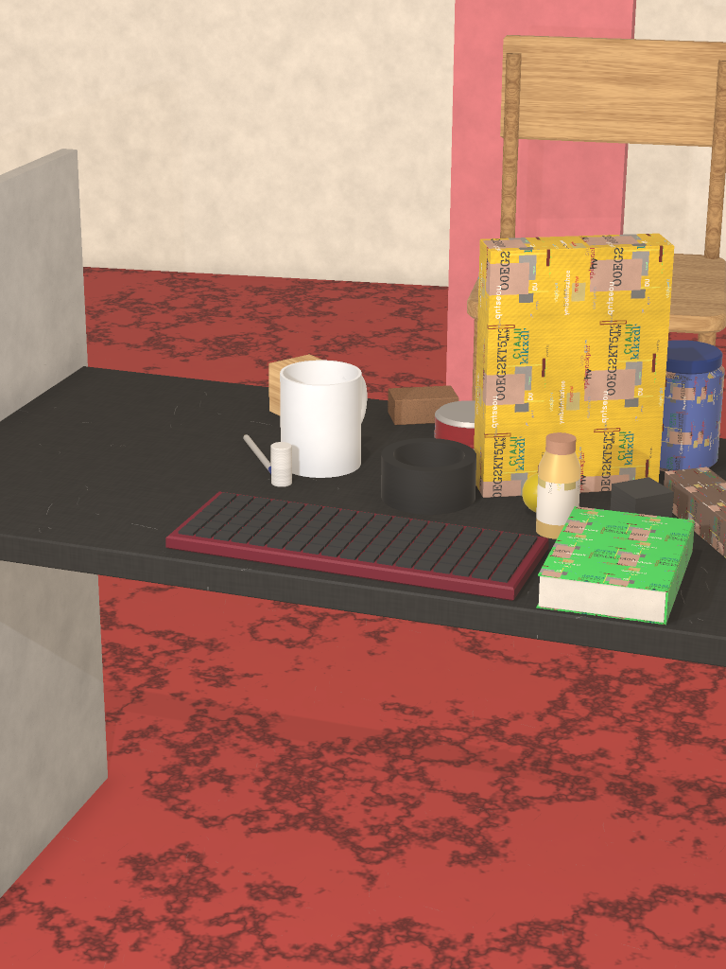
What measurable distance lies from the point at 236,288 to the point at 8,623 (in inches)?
109.29

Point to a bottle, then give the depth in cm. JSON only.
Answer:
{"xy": [557, 484], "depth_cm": 191.9}

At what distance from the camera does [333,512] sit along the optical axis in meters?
1.958

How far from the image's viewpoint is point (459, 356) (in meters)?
4.077

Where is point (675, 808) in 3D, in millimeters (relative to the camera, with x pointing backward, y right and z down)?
(-2620, 426, 442)

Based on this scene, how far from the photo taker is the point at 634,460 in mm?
2053

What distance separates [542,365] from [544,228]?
1972 mm

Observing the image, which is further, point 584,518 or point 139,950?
point 139,950

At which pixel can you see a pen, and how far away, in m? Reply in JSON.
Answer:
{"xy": [258, 452], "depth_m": 2.147}

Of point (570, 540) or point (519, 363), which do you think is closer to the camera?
point (570, 540)

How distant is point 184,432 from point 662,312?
0.578 metres

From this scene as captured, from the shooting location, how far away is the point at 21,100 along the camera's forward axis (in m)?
5.083

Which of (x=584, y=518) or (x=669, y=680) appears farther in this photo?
(x=669, y=680)

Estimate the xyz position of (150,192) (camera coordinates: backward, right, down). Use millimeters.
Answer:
(-5110, -565, -776)

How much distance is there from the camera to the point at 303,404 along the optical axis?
206.8 cm

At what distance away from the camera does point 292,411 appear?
2.079 metres

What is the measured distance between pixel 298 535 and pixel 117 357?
2645 millimetres

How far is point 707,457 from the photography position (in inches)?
83.05

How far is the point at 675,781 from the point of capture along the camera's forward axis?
268.8cm
